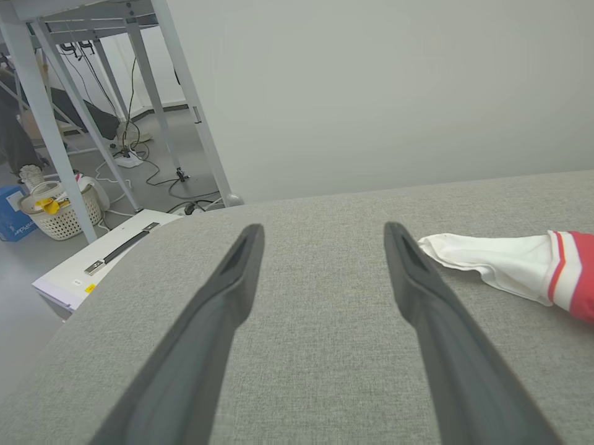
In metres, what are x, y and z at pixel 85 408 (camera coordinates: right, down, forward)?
(-0.149, 0.131, 0.215)

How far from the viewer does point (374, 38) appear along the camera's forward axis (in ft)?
1.493

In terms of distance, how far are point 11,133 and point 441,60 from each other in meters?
1.989

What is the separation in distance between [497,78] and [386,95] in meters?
0.177

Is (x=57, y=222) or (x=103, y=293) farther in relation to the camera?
(x=57, y=222)

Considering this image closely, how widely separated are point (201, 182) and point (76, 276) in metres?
0.751

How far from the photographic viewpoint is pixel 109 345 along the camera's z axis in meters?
0.260

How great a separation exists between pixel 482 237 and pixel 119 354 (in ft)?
1.078

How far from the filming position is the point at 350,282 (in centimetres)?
25.5

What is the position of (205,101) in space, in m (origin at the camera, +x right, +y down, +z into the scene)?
(-0.172, -0.229, 0.564)

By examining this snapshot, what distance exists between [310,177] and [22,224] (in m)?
1.217

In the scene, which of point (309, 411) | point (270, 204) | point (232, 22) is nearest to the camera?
point (309, 411)

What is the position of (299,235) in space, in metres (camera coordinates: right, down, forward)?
(0.002, 0.013, 0.327)

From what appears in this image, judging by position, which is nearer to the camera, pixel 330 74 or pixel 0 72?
pixel 330 74

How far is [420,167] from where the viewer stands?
1.858 ft

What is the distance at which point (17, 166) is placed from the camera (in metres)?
1.554

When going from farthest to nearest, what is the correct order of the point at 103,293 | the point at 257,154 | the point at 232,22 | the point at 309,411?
the point at 257,154 → the point at 232,22 → the point at 103,293 → the point at 309,411

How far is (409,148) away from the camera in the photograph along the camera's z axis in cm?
54.8

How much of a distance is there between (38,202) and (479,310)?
1.320 meters

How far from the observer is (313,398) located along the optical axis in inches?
7.36

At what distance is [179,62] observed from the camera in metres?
0.532

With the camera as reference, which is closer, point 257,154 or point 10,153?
point 257,154

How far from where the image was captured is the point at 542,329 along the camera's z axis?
0.618ft
